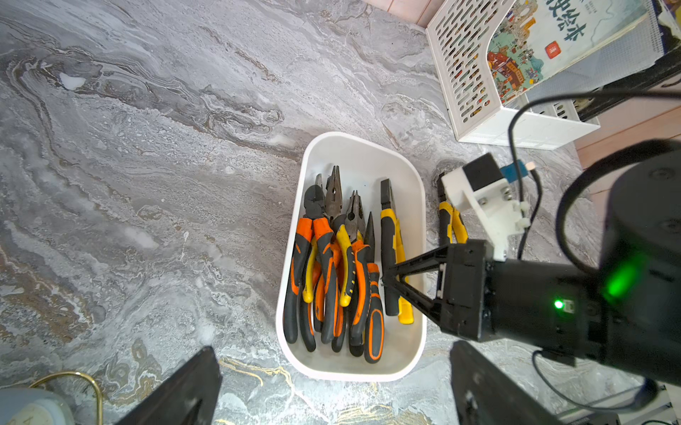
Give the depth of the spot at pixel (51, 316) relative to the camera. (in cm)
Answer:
20.6
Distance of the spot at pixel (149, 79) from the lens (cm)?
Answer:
28.6
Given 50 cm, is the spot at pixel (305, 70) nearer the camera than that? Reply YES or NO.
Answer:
YES
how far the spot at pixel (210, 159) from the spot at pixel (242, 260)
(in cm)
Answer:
12.1
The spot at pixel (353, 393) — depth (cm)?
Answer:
27.6
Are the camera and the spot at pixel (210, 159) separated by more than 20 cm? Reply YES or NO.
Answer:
YES
